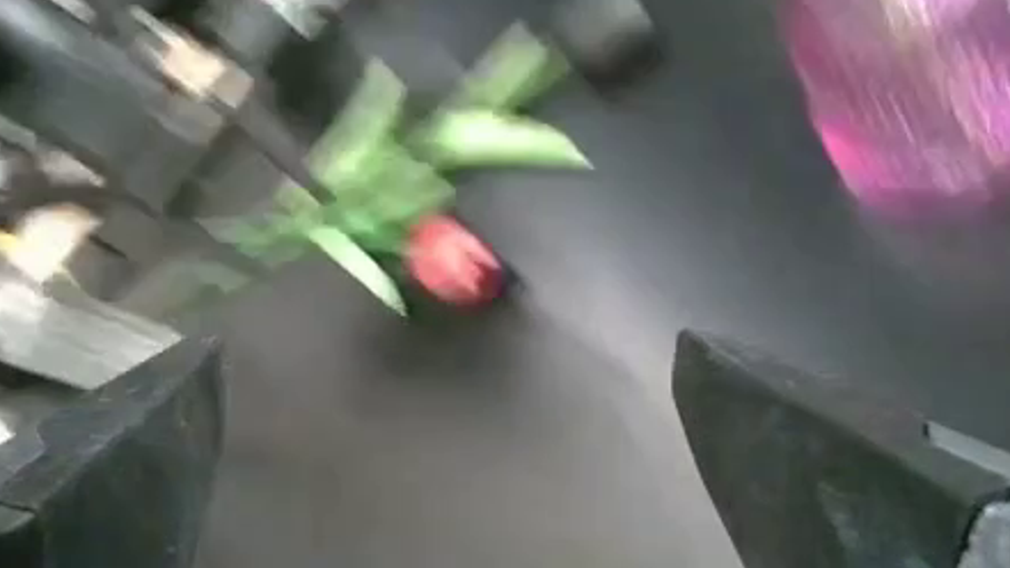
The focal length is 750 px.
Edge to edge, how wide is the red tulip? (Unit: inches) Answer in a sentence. I'd say 1.4in.
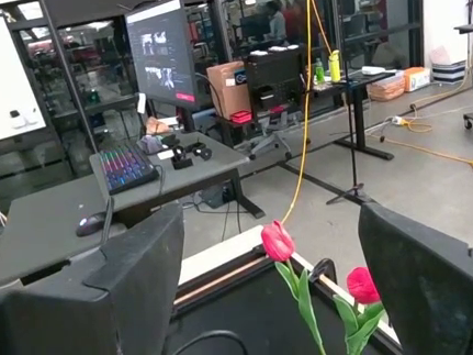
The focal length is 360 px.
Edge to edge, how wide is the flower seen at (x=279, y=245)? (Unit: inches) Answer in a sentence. I'd say 1.3in.
